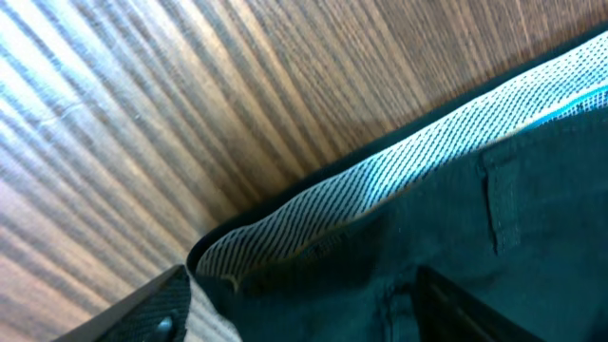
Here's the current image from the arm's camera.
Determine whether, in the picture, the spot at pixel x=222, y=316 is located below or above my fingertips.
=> Below
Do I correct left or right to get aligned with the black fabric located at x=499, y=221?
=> Right
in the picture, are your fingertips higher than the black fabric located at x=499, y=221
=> No
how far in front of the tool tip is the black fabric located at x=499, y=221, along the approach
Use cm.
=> 2.7 cm
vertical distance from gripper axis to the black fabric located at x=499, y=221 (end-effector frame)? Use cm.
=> 0.3 cm up
